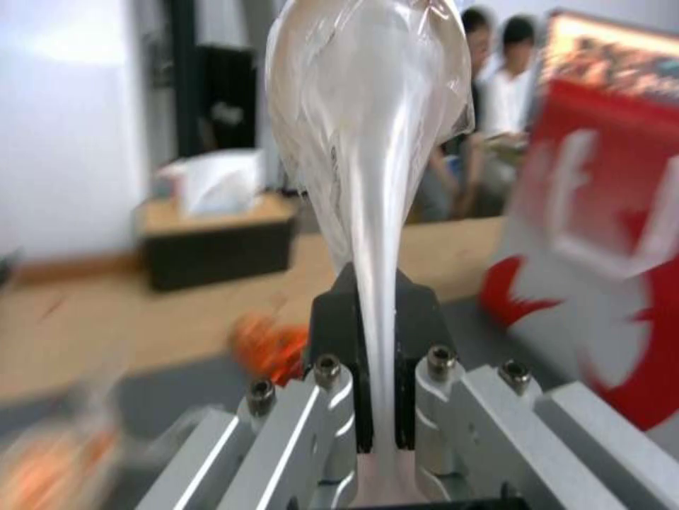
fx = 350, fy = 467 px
distance from camera to point x=547, y=177? (Unit: meters) Round it.
Approx. 0.45 metres.
Can you tell if point x=578, y=102 is more than 0.19 metres away from the camera?
Yes.
Find the distance between point x=628, y=132 and the camera. (Unit: meters) Round it.
Approx. 0.36 metres.
Are the camera and point x=629, y=304 separated by more than 0.21 metres?
Yes.
